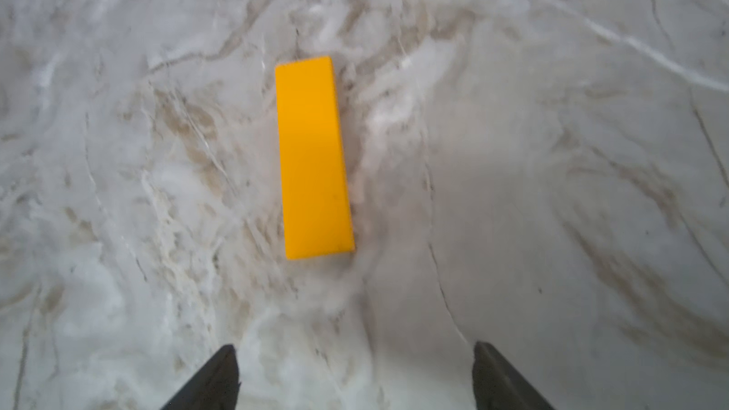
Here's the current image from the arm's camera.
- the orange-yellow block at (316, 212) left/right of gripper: left
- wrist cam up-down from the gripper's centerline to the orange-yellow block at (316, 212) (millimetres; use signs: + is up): 19
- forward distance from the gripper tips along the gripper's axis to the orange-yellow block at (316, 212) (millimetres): 53
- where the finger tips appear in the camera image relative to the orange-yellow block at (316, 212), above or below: below
